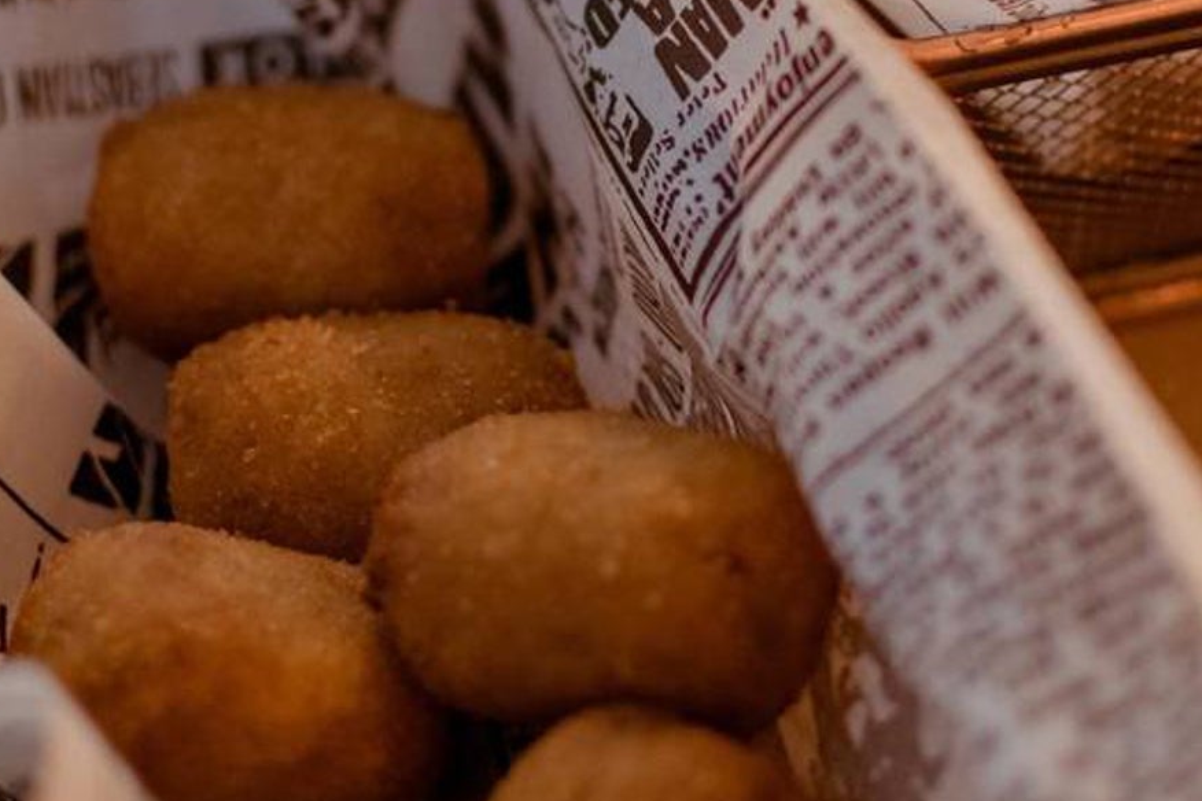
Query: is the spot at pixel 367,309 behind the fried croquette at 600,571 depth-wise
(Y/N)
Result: Y
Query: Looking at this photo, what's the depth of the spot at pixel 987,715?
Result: about 31.7 centimeters
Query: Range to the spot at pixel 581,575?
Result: about 34.9 centimeters
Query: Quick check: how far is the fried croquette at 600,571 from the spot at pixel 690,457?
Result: about 2.1 centimeters
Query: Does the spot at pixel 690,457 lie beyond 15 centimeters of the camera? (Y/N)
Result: Y
